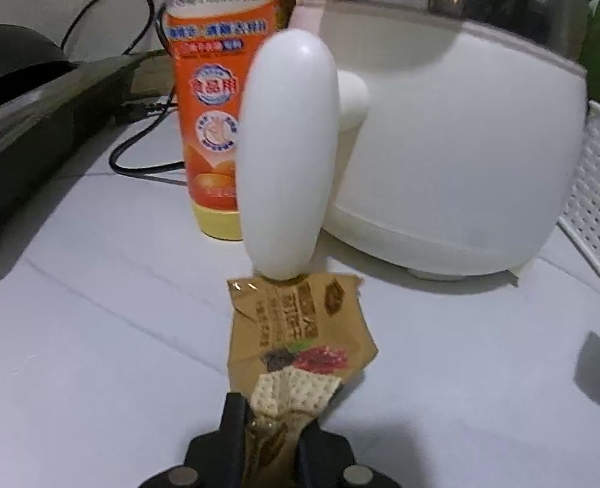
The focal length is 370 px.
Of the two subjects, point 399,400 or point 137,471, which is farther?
point 399,400

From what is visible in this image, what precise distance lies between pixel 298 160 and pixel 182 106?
0.086m

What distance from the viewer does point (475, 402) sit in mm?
140

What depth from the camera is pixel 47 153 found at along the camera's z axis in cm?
26.0

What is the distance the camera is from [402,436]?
5.03 inches

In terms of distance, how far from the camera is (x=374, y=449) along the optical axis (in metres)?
0.123

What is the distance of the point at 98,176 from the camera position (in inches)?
11.40

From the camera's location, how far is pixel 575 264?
0.750 ft

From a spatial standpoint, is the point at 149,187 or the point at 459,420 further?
the point at 149,187

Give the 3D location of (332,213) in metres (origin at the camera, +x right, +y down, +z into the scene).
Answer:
(0.016, -0.015, 0.178)

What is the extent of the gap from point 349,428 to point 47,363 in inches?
5.69

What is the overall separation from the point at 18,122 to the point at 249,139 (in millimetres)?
212

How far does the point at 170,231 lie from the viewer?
0.739 ft

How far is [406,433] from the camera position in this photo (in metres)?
0.129

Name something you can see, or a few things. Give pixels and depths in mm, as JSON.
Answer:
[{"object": "crinkly brown cracker wrapper", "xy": [300, 344], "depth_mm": 128}]

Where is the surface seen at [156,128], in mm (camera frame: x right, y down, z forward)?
(-154, -133, 375)

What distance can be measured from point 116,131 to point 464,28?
383 mm

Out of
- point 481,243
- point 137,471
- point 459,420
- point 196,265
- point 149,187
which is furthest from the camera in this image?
point 149,187
